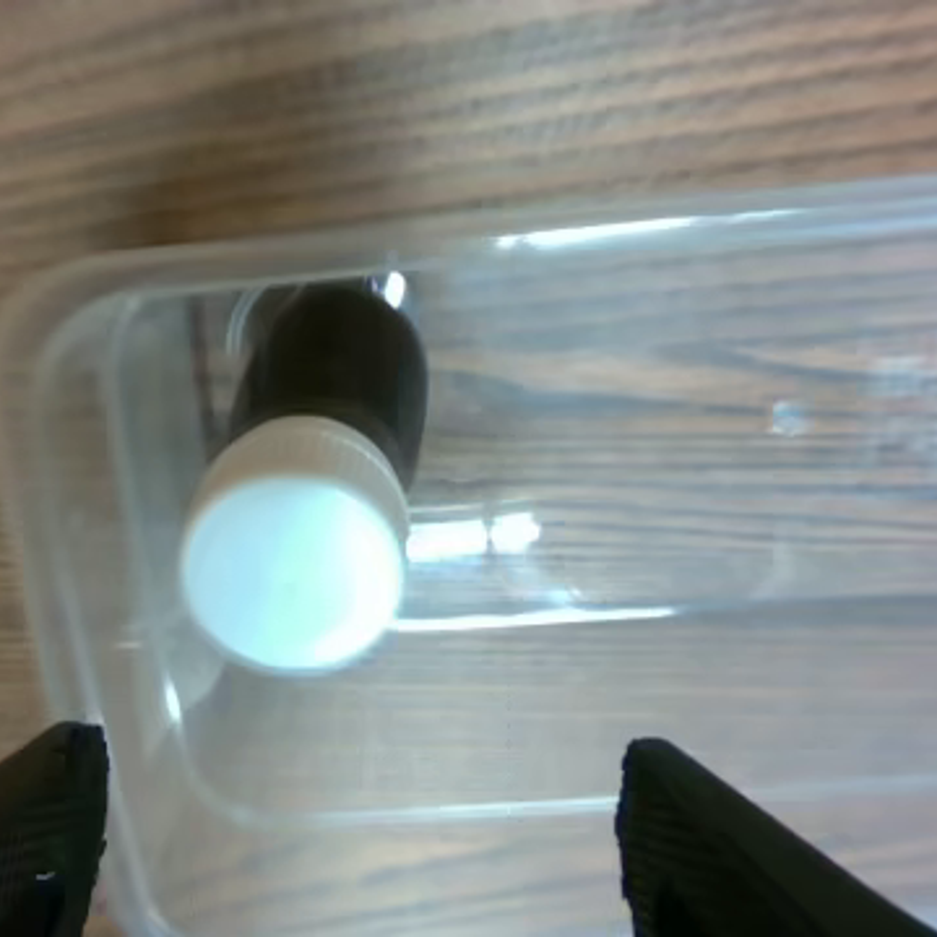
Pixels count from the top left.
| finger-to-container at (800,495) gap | 17.7 cm. |
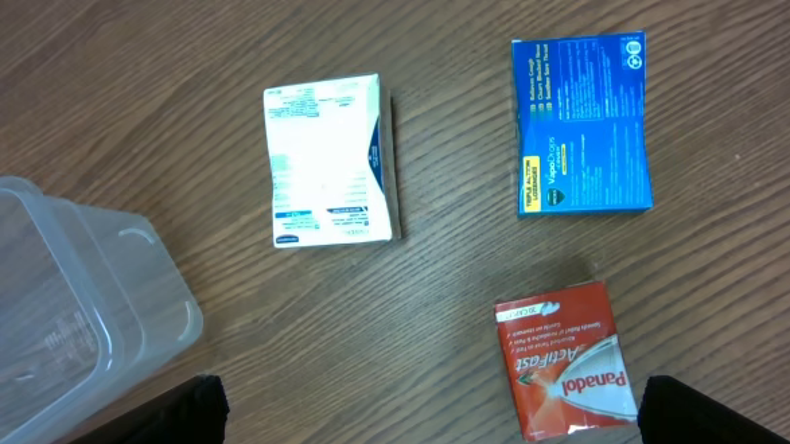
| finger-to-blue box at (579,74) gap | 24.6 cm. |
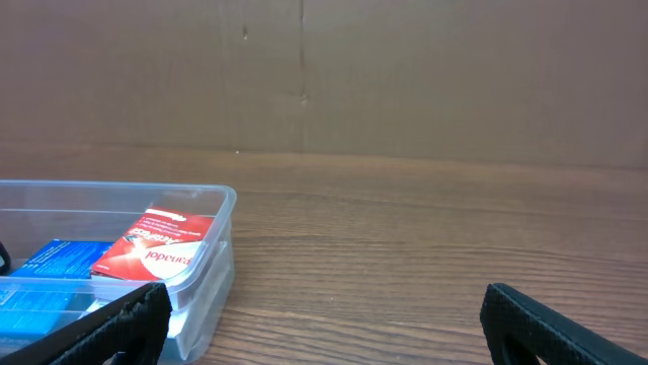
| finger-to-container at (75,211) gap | 36.2 cm. |
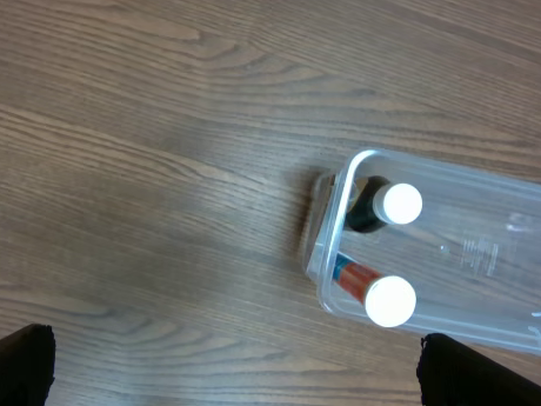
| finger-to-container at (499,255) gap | 41.9 cm. |
